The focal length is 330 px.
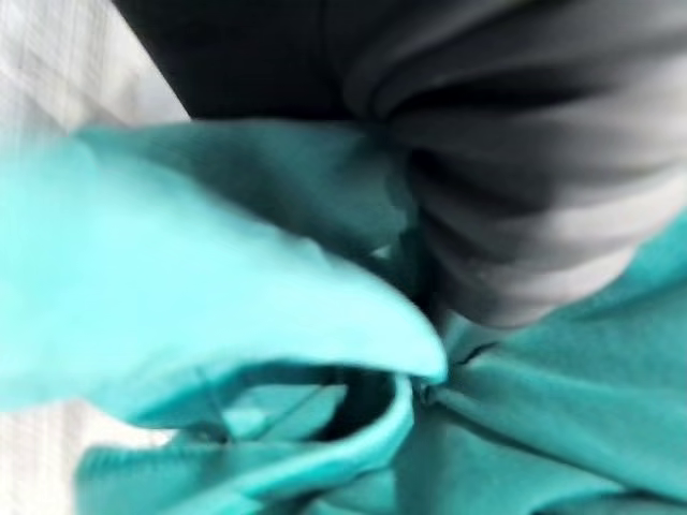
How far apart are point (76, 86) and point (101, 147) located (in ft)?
1.447

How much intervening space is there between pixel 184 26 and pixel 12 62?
0.456 meters

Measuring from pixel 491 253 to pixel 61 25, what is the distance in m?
0.567

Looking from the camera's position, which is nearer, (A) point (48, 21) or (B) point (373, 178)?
(B) point (373, 178)

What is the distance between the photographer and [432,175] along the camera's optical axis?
0.068m

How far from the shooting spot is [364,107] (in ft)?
0.212

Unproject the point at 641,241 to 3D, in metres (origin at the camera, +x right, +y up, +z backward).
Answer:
(0.056, 0.007, -0.064)

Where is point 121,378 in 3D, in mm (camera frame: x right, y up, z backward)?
(-57, -25, -83)

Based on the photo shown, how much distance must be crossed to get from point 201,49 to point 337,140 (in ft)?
0.202

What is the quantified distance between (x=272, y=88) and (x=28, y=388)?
0.083 meters

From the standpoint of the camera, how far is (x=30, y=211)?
6.1 cm

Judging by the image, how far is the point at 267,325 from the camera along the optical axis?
0.075 meters

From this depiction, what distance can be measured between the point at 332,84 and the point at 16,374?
0.291ft

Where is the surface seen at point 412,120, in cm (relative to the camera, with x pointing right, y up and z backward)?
(1.1, 2.8, -5.9)

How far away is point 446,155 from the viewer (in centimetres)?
6.1

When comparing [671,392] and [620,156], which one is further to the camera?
[671,392]

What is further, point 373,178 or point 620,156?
point 373,178

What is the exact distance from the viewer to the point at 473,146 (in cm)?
5.5

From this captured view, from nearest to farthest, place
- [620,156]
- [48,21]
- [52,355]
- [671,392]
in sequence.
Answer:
1. [620,156]
2. [52,355]
3. [671,392]
4. [48,21]

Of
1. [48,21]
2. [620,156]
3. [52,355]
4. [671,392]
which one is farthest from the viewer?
[48,21]

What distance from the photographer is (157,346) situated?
8.7 centimetres

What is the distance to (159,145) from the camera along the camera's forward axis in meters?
0.079

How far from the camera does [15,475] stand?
381mm
